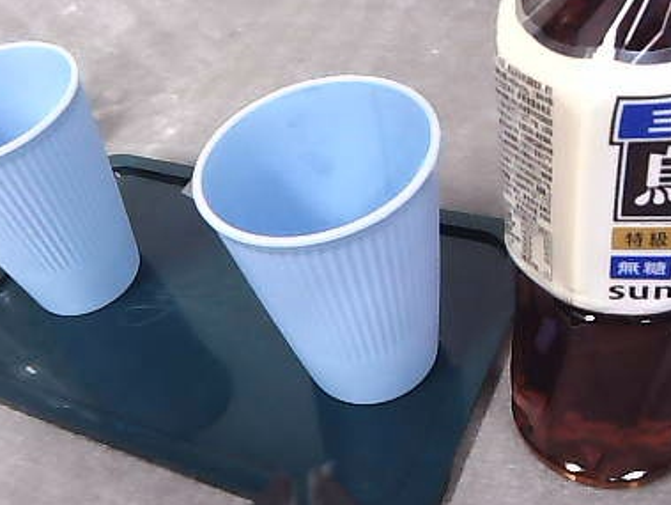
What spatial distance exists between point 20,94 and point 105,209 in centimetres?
6.5

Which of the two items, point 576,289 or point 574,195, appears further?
point 576,289

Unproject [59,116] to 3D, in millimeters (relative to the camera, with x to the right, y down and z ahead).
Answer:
(-108, -53, 313)

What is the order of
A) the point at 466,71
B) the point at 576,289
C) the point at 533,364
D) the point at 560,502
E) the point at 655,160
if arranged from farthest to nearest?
1. the point at 466,71
2. the point at 560,502
3. the point at 533,364
4. the point at 576,289
5. the point at 655,160

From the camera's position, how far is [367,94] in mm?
288

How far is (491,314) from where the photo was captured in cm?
33.5

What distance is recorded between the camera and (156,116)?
488 mm

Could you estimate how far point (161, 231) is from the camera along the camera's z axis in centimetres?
41.2

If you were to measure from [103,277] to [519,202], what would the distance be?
0.23m

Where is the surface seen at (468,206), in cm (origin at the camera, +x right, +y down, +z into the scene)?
(6.3, -2.2, 38.5)

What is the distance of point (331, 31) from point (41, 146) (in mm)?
248

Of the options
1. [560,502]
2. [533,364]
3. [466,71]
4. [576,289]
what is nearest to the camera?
[576,289]

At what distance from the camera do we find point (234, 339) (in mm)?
353

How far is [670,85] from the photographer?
0.16 meters

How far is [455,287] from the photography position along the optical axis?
1.146 feet

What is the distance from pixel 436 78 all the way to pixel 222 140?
20.6 cm

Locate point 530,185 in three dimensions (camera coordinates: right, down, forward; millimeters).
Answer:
(48, -16, 200)

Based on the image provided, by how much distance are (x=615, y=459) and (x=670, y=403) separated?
0.03 metres

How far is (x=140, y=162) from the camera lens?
0.45 meters

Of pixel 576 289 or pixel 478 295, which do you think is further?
pixel 478 295

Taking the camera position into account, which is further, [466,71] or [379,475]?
[466,71]

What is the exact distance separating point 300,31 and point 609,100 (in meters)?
0.38

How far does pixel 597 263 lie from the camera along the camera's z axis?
0.20 metres
